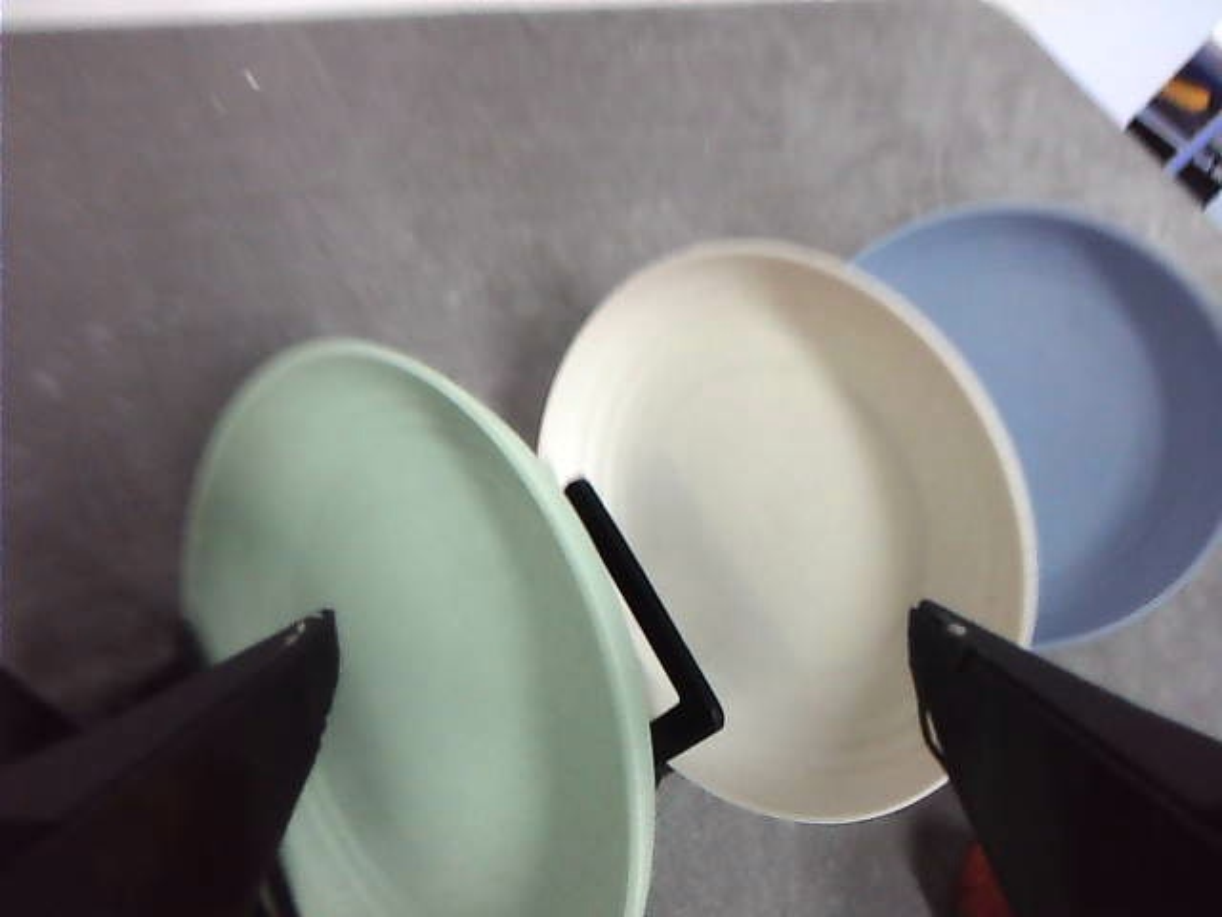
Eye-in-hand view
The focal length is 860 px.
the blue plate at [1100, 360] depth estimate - 14.9in
